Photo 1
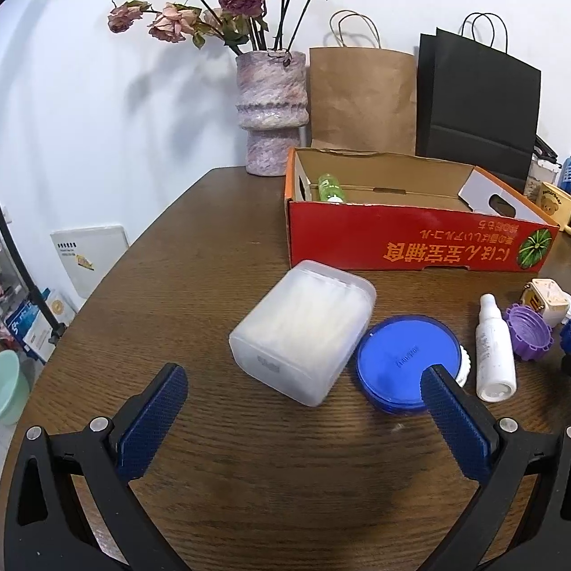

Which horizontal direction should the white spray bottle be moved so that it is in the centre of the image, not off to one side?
left
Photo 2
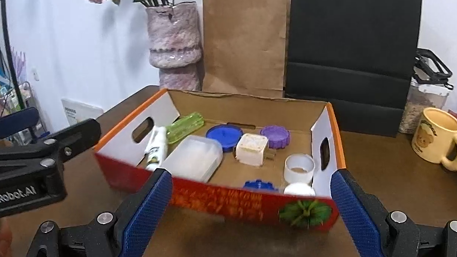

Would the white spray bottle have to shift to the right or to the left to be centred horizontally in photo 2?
right
